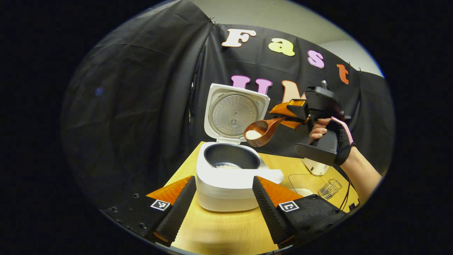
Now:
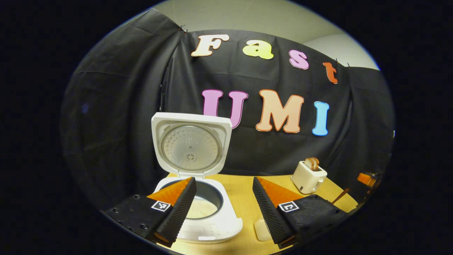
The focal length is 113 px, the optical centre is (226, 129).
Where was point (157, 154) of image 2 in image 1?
[206, 118]
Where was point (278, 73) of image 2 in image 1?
[298, 69]
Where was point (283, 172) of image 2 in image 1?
[295, 155]
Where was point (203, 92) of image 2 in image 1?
[233, 77]
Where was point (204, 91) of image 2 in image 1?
[234, 76]
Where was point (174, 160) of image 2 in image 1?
[218, 125]
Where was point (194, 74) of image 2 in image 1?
[224, 61]
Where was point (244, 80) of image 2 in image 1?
[269, 71]
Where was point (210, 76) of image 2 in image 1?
[239, 64]
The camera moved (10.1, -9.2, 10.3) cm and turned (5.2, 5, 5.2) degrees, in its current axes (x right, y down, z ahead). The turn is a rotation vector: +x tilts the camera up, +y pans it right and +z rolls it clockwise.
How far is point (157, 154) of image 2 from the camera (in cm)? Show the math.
In image 1: (206, 118)
Lens distortion: too large to triangulate
Depth ≈ 30.1 cm
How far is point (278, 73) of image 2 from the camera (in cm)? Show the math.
In image 1: (298, 69)
Lens distortion: too large to triangulate
Depth ≈ 62.4 cm
